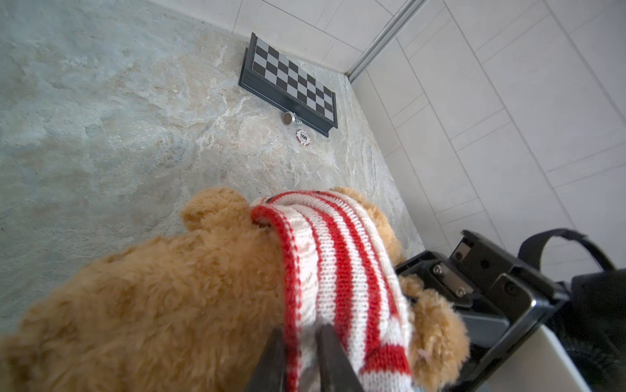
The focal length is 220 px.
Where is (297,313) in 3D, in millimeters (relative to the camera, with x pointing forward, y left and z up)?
(83, 2, -37)

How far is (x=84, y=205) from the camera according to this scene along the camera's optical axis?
253mm

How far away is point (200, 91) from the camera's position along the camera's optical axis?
40.1 centimetres

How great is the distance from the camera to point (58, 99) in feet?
0.897

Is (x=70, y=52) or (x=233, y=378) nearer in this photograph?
(x=233, y=378)

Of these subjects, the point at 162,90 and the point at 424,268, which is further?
the point at 162,90

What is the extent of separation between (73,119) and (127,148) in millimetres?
62

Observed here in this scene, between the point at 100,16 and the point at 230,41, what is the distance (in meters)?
0.225

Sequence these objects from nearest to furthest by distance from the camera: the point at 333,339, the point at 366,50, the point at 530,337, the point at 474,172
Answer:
the point at 333,339 → the point at 530,337 → the point at 474,172 → the point at 366,50

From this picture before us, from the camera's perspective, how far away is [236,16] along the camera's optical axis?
509 mm

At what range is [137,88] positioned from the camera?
13.21 inches

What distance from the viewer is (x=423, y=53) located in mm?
662

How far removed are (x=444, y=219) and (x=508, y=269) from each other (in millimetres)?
641

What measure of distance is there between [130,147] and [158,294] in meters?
0.292

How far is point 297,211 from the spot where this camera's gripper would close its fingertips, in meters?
0.052

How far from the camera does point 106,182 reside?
0.894 feet

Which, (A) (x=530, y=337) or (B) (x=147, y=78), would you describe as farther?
(B) (x=147, y=78)

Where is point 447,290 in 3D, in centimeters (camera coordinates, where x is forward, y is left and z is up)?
(15.2, -10.1, -5.3)

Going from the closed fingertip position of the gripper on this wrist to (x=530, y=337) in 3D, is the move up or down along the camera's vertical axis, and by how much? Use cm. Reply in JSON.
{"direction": "down", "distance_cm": 2.3}

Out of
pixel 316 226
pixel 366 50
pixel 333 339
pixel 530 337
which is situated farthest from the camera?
pixel 366 50

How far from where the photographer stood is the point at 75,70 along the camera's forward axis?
29.5cm

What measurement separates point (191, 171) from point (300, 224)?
30.3 centimetres

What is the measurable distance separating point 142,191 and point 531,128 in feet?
2.677

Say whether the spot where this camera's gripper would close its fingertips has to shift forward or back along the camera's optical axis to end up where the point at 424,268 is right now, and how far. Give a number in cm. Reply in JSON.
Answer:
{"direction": "forward", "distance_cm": 7.3}

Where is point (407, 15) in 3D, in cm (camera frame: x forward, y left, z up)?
(66.1, -31.9, 54.7)

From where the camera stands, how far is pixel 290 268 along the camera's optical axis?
8.7 cm

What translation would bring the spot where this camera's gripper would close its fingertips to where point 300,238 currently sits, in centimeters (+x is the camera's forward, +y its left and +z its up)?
(0.0, 0.0, 3.9)
